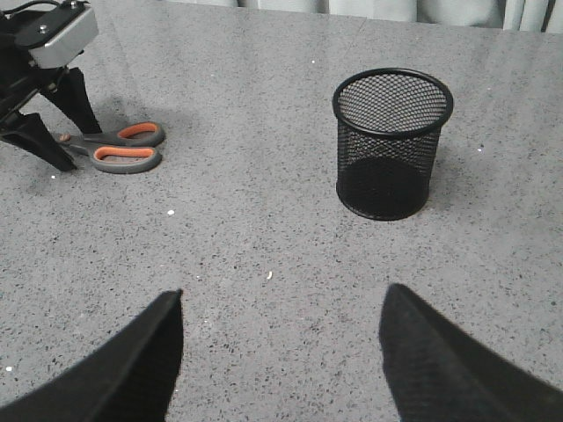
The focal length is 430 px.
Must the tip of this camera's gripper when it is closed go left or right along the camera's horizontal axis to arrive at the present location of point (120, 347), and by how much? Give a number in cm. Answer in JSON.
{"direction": "left", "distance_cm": 3.2}

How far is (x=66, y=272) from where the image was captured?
1.175ft

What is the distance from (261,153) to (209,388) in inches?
9.30

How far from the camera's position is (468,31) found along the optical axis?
1.877 ft

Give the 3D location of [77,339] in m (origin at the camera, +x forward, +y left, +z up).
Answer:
(0.314, 0.150, -0.100)

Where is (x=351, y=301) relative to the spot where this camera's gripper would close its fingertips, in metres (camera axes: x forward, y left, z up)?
(0.199, -0.048, -0.042)

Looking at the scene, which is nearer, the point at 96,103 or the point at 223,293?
the point at 223,293

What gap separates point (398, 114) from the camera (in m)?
0.37

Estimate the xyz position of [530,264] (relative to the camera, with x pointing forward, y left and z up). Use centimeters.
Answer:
(32.5, -18.3, -4.7)

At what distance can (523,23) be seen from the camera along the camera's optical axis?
590mm

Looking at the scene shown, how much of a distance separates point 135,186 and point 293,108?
0.19 meters

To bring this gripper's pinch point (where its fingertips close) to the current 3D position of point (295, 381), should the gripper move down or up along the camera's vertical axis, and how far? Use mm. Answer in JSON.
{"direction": "down", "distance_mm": 85}

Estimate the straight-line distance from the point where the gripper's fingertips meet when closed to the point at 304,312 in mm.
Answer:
202

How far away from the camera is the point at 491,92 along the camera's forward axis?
478 mm

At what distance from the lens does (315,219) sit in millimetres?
375

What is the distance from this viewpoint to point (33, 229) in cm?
39.4

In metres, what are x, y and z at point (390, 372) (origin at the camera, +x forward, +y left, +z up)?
(0.109, -0.026, -0.043)

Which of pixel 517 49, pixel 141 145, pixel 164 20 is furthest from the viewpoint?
pixel 164 20

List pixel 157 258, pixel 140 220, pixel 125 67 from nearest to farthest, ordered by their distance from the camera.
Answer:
pixel 157 258 → pixel 140 220 → pixel 125 67

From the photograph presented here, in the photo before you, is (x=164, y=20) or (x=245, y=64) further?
(x=164, y=20)

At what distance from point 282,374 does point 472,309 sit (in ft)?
0.46

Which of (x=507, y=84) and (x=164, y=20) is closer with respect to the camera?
(x=507, y=84)

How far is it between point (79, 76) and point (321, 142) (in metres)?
0.26

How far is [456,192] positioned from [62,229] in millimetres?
353

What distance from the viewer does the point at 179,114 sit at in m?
0.50

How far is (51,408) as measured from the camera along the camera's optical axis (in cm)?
6.4

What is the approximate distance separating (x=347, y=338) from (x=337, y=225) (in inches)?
4.04
